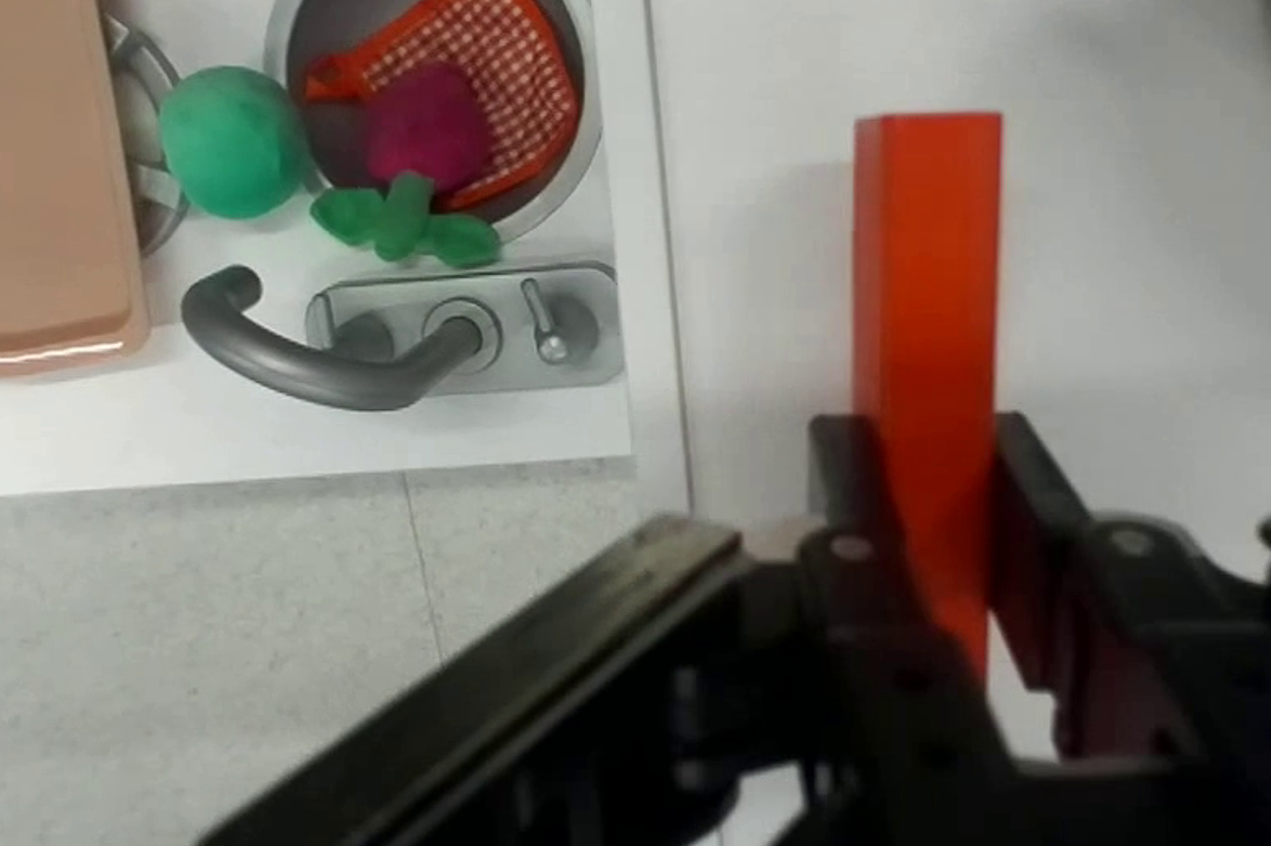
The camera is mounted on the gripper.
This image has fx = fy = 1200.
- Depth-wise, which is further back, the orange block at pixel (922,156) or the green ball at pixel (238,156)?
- the green ball
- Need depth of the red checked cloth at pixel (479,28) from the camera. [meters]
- 0.59 meters
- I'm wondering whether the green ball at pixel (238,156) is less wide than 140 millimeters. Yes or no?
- yes
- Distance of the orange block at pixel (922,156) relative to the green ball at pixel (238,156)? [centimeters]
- 45 centimeters
